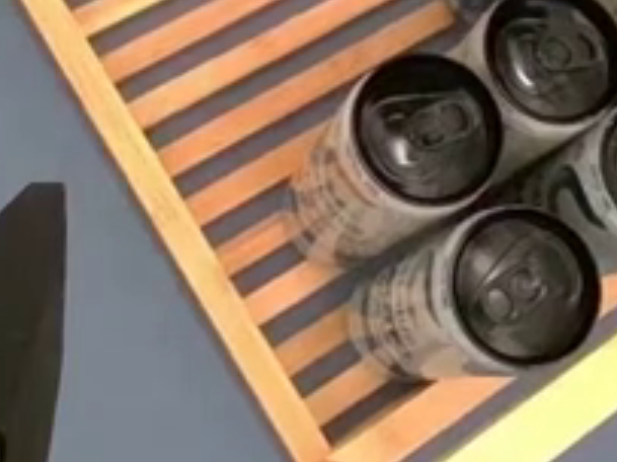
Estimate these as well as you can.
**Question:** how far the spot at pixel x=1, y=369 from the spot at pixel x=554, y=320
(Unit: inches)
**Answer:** 10.9 inches

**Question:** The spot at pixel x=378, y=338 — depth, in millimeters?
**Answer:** 422 millimeters

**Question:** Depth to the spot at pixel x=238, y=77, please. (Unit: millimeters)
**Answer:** 482 millimeters

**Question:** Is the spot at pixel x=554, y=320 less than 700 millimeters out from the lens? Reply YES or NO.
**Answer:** YES

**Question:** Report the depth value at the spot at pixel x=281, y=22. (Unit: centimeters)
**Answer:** 49.7 centimeters

